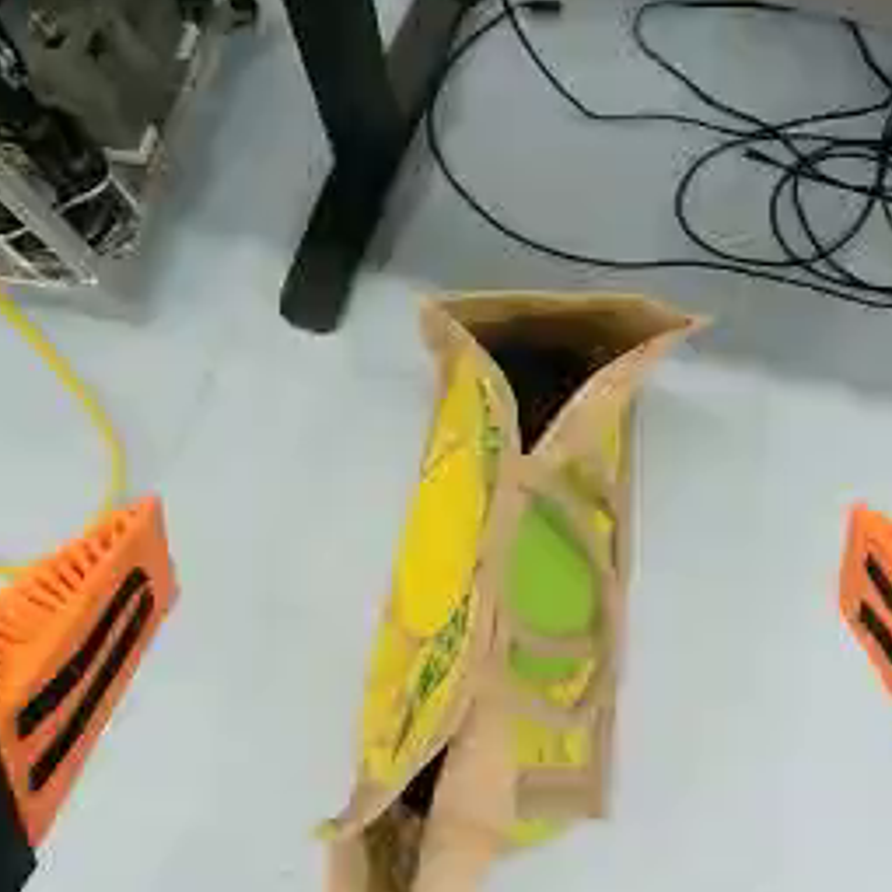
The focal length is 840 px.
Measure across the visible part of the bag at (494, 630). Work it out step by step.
Actual size ≈ 21.0 cm
Edge pixels: (386, 610), (620, 655)
Size in the image = √((620 − 386)² + (655 − 610)²) = 238 px
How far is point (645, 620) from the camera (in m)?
0.811
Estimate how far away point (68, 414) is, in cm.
89.1
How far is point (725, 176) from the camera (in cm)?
100.2
